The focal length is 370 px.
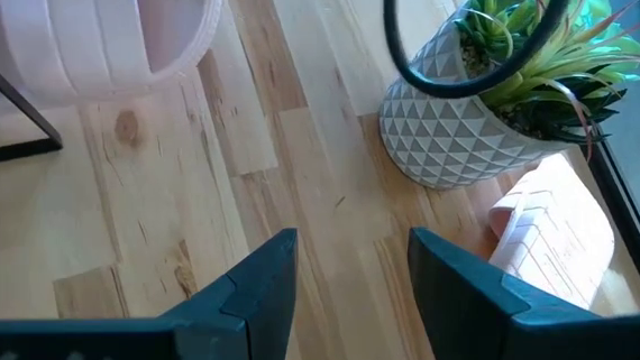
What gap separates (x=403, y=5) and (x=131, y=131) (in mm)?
318

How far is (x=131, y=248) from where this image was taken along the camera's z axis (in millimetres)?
267

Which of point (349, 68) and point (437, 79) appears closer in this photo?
point (437, 79)

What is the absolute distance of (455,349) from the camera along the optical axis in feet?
0.251

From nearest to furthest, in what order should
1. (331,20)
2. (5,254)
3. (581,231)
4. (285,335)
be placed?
(285,335) < (5,254) < (581,231) < (331,20)

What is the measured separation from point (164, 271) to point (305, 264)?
10.8 centimetres

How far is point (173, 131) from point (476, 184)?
0.971 feet

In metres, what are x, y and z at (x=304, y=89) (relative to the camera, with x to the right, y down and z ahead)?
(-0.014, -0.086, 0.345)

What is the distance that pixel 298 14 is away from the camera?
14.41 inches

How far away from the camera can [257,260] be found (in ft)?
0.266

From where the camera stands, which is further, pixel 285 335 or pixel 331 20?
pixel 331 20

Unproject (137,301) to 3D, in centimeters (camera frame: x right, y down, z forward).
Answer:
(-13.0, 8.6, 25.8)

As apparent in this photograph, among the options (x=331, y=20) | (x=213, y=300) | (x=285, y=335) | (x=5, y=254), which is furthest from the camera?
(x=331, y=20)

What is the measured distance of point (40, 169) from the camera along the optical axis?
26.3cm

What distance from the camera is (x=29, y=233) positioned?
0.822ft

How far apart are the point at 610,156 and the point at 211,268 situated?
1.518 ft

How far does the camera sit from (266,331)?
0.225 feet

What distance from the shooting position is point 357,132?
349 mm

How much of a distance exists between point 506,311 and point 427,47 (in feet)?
0.845

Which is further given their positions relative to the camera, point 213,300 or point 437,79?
point 437,79

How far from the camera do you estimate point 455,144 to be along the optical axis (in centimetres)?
27.2

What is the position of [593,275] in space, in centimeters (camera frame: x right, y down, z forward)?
(23.7, 8.3, 30.9)
